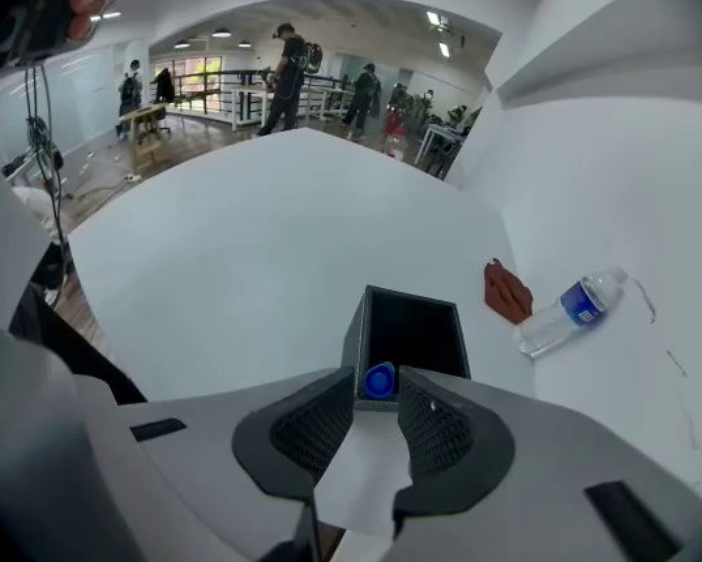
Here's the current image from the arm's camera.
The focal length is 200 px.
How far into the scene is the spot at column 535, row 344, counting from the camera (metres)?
roughly 0.259 metres
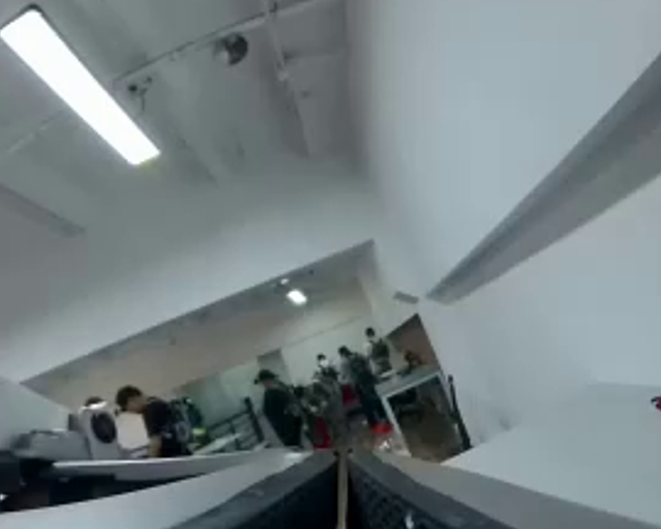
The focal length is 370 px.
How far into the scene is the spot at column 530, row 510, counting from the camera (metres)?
roughly 0.065 metres
